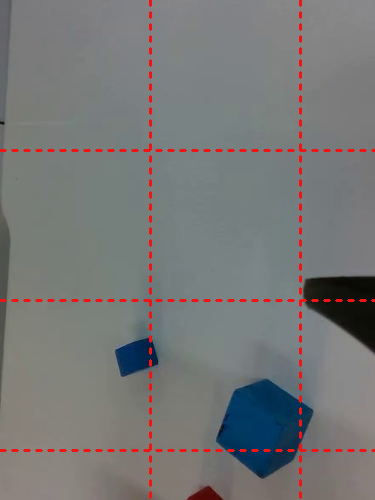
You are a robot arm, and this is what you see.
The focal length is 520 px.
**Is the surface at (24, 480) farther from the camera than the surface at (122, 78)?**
yes

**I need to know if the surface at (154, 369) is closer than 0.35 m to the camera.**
no

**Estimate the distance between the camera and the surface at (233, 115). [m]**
0.470

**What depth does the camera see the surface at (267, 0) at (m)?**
0.446

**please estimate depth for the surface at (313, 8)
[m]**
0.418

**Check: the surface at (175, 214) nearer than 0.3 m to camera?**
no

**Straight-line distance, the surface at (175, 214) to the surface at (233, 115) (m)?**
0.111

